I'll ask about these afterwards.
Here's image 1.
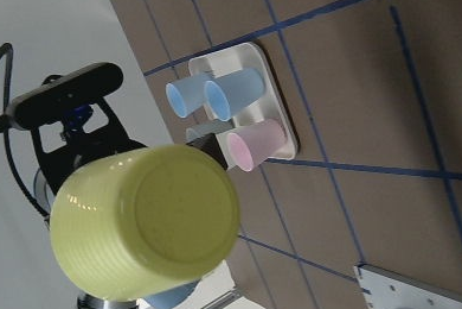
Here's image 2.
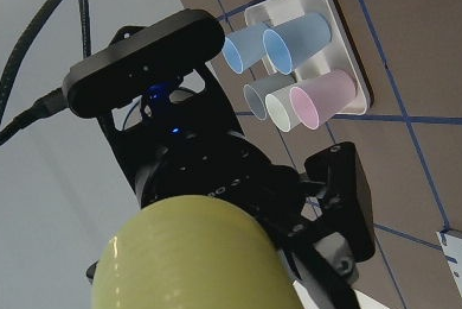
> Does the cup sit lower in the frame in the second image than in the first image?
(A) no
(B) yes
A
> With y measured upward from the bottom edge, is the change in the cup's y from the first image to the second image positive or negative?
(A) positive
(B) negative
A
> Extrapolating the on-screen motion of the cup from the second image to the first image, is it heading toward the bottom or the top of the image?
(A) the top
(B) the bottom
B
